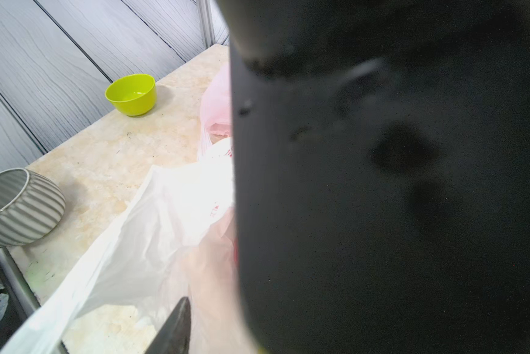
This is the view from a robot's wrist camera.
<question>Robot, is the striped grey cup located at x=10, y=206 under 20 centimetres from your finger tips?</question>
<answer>No.</answer>
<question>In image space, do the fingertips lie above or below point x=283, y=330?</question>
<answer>Above.</answer>
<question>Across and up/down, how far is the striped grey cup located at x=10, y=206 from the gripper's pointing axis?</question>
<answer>28.5 centimetres to the left, 5.2 centimetres down.</answer>
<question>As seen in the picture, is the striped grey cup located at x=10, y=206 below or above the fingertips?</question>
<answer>Above.</answer>
